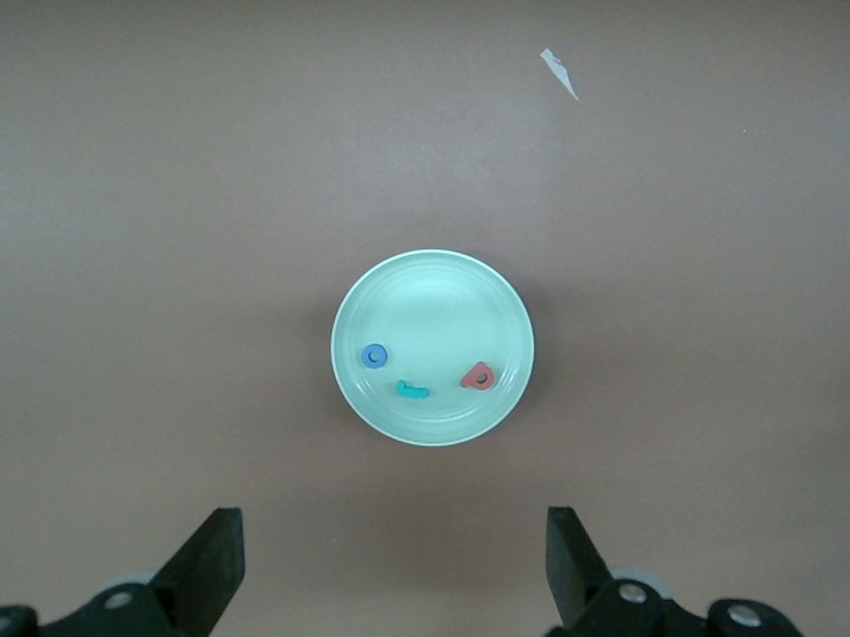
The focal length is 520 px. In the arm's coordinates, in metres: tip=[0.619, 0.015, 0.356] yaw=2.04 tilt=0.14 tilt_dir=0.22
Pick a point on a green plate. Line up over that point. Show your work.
Green plate: at (432, 285)
Going straight down, the gripper lands at: (431, 305)
Gap right in the picture ≈ 0.001 m
Gap up in the picture ≈ 0.021 m
Picture right, in the arm's axes = (cos(yaw), sin(yaw)) = (cos(2.04), sin(2.04)) = (-0.452, 0.892)
Picture up, in the arm's axes = (-sin(yaw), cos(yaw)) = (-0.892, -0.452)
Move = gap right · picture right + gap up · picture up = 0.001 · (-0.452, 0.892) + 0.021 · (-0.892, -0.452) = (-0.019, -0.009) m
Goal = tip + move = (0.619, 0.015) + (-0.019, -0.009) = (0.600, 0.006) m
Length of the move = √((-0.019)² + (-0.009)²) = 0.021 m
Lined up already (within 0.02 m)? 0.021 ≥ 0.02, so no
